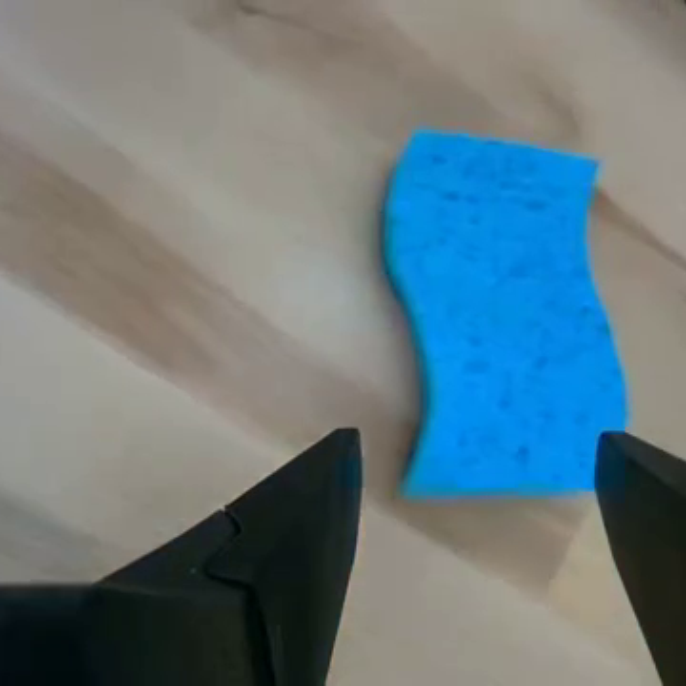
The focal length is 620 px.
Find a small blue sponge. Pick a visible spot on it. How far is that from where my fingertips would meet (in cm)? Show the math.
Where the fingertips would meet: pixel (488, 456), depth: about 11.0 cm
Small blue sponge: pixel (488, 201), depth: about 18.4 cm
Forward = object depth - fingertip depth = 18.4 - 11.0 = 7.4 cm
Right of the fingertips: about 0.7 cm
Down from the fingertips: about -6.3 cm
Distance = sqrt(forward^2 + right^2 + down^2) = sqrt(7.4^2 + 0.7^2 + (-6.3)^2) = 9.7 cm
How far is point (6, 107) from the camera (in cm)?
15.8
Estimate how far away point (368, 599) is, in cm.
17.2
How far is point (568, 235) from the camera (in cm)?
19.0
